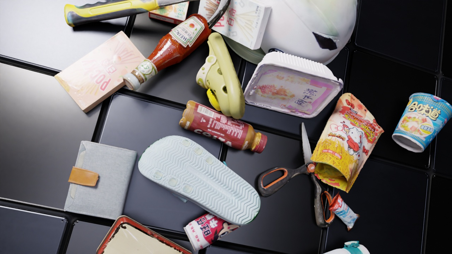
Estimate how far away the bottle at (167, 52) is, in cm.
63.3
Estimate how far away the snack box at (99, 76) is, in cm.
63.0
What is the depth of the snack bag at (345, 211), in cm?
68.4
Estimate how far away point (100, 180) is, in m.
0.58
